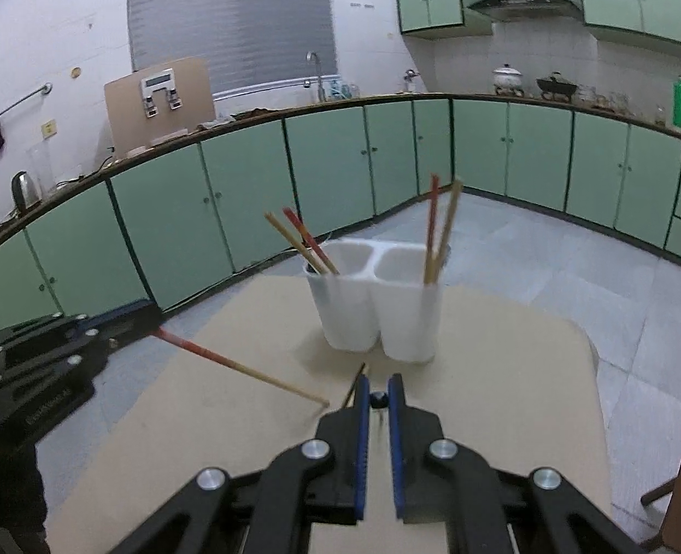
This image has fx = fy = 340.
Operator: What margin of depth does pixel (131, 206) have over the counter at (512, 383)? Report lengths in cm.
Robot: About 89 centimetres further away.
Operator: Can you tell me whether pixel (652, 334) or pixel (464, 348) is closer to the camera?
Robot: Pixel (464, 348) is closer.
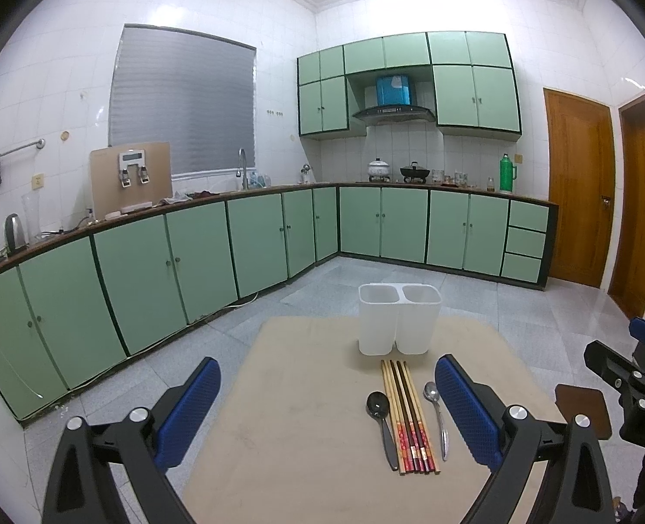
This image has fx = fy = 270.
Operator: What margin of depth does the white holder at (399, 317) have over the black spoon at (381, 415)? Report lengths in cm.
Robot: About 12 centimetres further away.
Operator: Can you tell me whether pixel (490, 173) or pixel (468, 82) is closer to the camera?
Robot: Pixel (468, 82) is closer.
